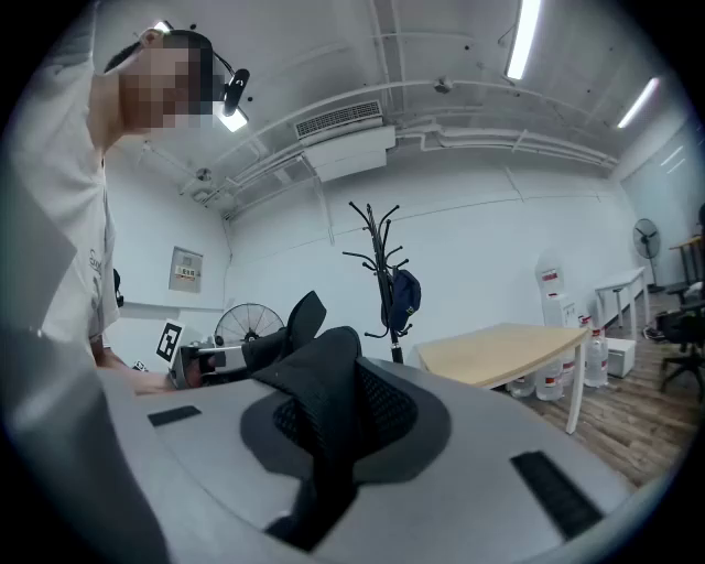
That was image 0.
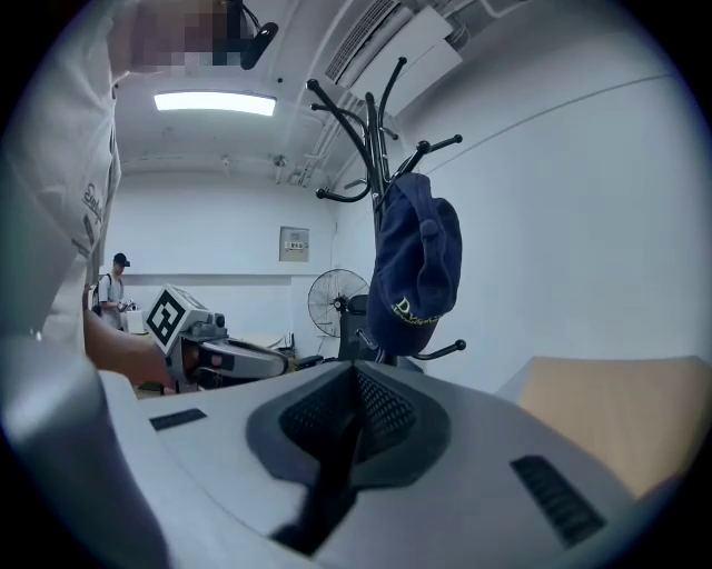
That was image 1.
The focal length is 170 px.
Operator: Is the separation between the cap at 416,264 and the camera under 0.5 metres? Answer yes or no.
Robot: Yes
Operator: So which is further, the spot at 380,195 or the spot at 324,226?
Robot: The spot at 324,226
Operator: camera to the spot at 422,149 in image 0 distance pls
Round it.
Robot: About 1.5 metres
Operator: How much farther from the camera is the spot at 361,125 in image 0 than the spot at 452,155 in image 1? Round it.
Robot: 0.3 metres
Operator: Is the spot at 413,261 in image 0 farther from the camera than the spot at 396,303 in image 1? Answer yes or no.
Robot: Yes
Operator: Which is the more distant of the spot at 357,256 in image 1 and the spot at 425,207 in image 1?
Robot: The spot at 357,256 in image 1
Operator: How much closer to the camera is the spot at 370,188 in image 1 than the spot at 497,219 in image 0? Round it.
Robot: 1.3 metres
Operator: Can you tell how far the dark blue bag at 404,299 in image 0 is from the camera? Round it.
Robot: About 0.7 metres
